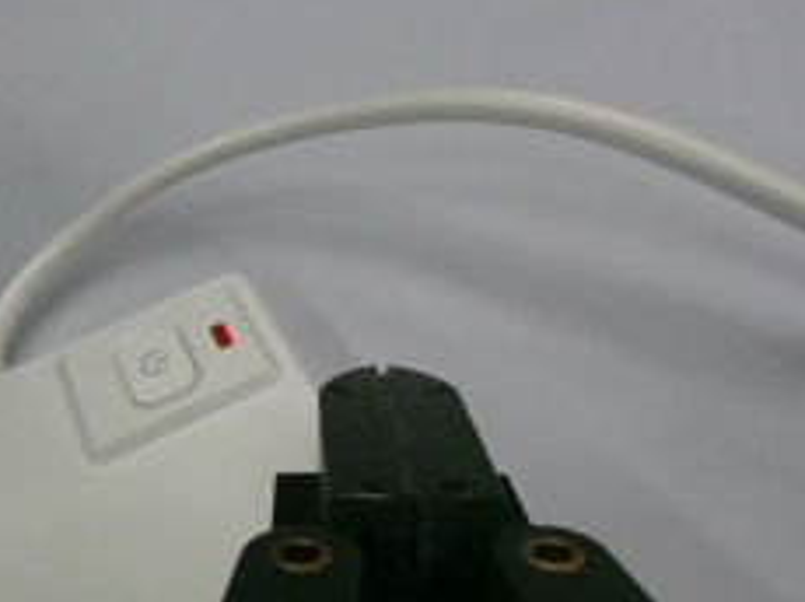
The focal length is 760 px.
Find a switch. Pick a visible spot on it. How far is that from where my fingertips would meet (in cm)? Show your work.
Where the fingertips would meet: pixel (377, 425), depth ≈ 11.2 cm
Switch: pixel (155, 362), depth ≈ 14.5 cm
Forward = object depth - fingertip depth = 14.5 - 11.2 = 3.3 cm
Right of the fingertips ≈ -3.9 cm
Down from the fingertips ≈ -1.0 cm
Distance = √(forward² + right² + down²) = √(3.3² + (-3.9)² + (-1.0)²) = 5.2 cm
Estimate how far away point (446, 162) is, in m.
0.21
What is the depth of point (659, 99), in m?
0.21
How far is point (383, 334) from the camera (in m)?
0.18
